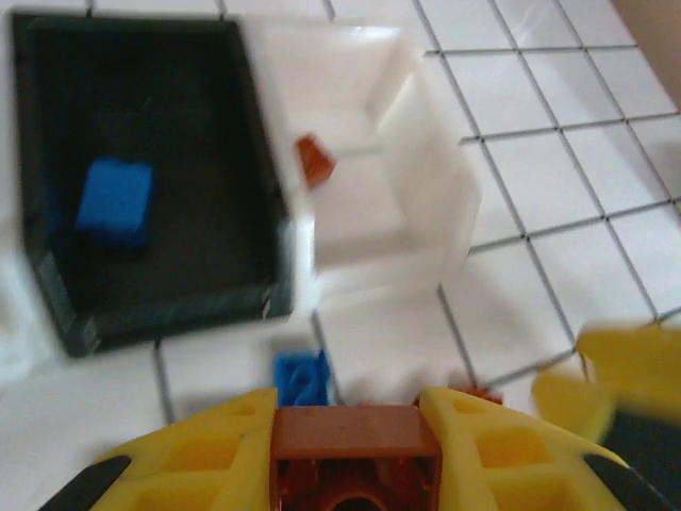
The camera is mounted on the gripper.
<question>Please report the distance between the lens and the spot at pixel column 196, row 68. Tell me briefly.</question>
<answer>Looks like 270mm.</answer>
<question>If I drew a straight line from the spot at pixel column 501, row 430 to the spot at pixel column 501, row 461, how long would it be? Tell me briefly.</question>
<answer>~7mm</answer>
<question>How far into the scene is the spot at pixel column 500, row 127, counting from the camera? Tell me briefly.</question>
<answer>Approximately 398mm.</answer>
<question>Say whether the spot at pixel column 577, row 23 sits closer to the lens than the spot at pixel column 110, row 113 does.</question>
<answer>No.</answer>
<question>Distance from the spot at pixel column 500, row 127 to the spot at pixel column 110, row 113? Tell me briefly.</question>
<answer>Around 331mm, point to point.</answer>
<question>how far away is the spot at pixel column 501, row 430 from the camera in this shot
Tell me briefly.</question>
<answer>It's about 70mm away.</answer>
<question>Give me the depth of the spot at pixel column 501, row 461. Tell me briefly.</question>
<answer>The camera is 64mm from the spot at pixel column 501, row 461.</answer>
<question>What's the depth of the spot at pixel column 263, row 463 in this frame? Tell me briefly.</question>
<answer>I'd estimate 61mm.</answer>
